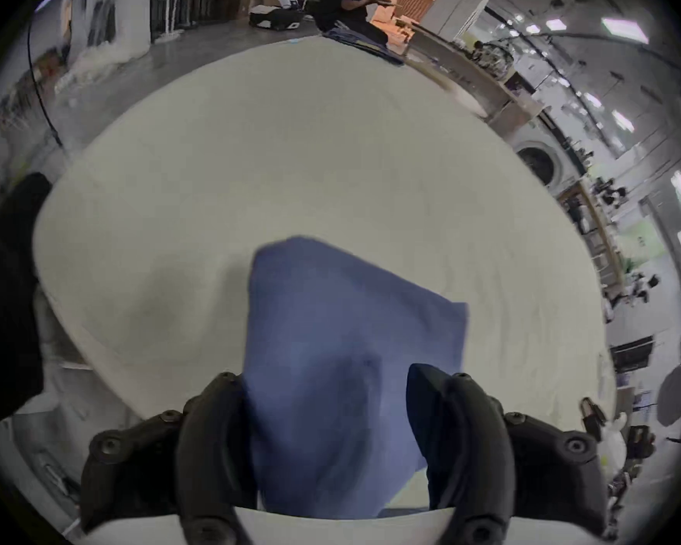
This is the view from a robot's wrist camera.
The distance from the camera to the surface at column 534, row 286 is 36.5 centimetres.
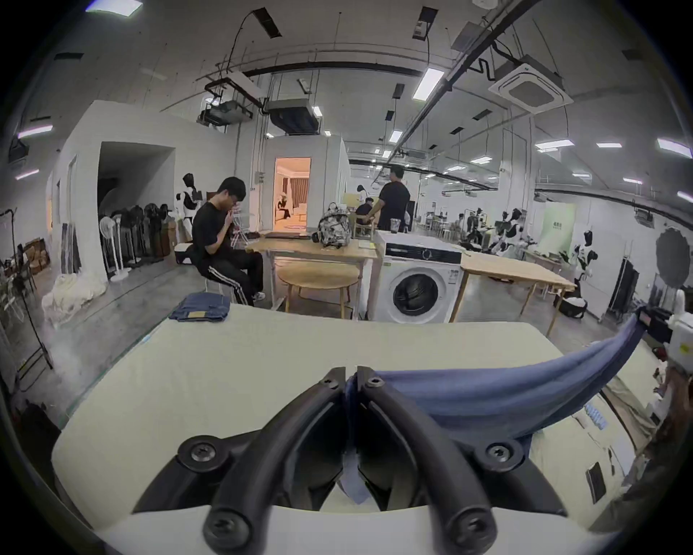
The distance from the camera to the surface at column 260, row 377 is 55.3 centimetres.
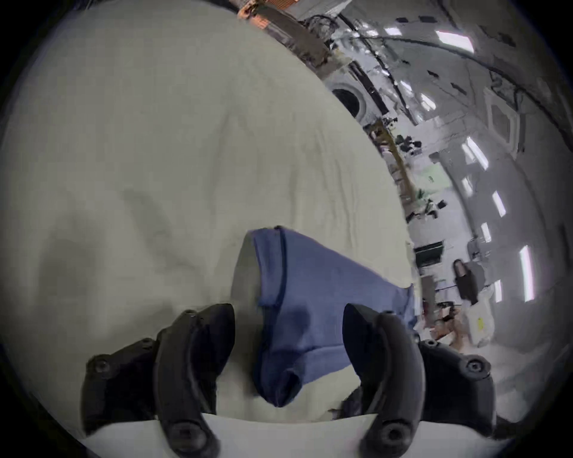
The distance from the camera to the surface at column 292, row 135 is 21.6 centimetres.
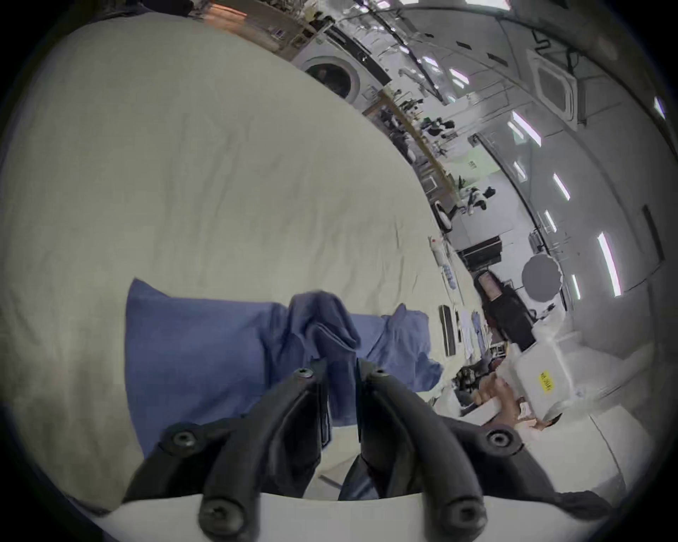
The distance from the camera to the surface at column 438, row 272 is 68.2 centimetres.
